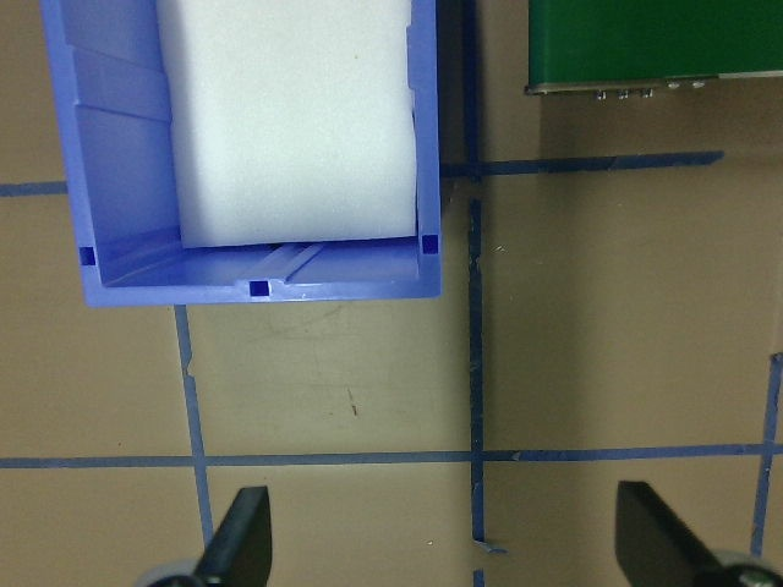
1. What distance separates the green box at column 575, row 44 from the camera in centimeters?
I'd estimate 33.9 centimeters.
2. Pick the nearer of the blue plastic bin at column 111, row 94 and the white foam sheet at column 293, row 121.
The blue plastic bin is closer.
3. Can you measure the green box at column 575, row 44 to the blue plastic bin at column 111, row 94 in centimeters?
~27.5 centimeters
